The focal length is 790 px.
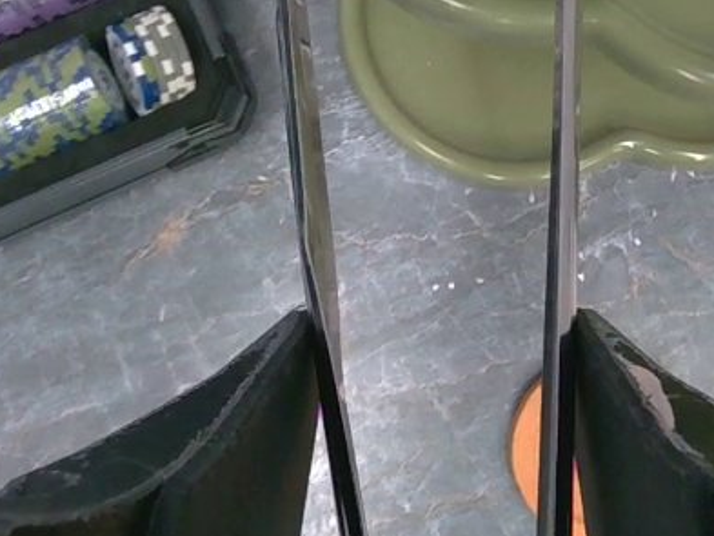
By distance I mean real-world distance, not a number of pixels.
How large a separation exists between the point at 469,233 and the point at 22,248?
211 mm

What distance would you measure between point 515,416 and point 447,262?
7.8 centimetres

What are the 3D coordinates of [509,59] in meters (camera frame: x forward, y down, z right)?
(0.359, -0.098, 0.072)

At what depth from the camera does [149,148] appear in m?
0.330

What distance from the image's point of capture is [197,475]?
0.263 ft

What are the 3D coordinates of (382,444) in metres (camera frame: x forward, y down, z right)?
(0.370, 0.081, 0.013)

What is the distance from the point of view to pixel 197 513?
79 mm

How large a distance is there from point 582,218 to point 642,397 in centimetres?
27.5

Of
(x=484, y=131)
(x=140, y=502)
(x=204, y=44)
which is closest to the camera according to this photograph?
(x=140, y=502)

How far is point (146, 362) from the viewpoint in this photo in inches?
15.08

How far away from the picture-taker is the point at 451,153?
35.1 centimetres

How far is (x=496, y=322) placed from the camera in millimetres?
364

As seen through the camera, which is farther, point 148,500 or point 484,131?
point 484,131

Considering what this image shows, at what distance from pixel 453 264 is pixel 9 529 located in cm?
32.7

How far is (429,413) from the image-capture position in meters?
0.367

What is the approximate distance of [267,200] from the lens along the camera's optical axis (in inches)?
14.83

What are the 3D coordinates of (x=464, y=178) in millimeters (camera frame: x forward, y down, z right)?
(365, -42, 51)

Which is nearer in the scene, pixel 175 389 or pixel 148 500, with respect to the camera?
pixel 148 500

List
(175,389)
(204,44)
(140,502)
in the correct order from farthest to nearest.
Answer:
(175,389) → (204,44) → (140,502)

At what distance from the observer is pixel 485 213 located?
14.36 inches

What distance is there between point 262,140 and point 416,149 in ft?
0.247

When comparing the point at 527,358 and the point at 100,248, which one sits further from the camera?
the point at 100,248

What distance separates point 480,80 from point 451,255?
83 millimetres
